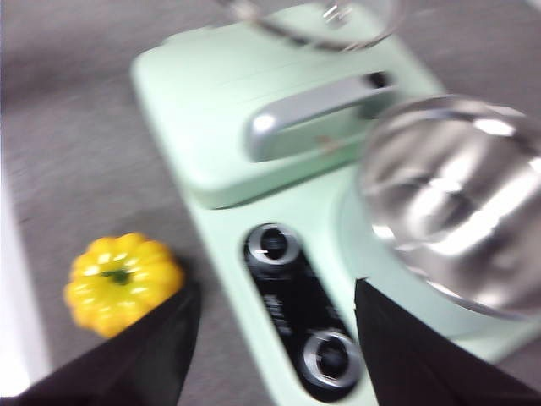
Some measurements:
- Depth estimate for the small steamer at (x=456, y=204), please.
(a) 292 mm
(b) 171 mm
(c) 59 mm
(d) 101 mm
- a
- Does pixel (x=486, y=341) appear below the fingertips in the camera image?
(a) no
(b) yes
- b
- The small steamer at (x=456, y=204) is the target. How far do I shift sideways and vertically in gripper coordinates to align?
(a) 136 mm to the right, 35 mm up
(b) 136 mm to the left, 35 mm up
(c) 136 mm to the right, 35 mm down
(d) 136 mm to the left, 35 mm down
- c
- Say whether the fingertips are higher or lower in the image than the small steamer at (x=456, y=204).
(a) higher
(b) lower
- b
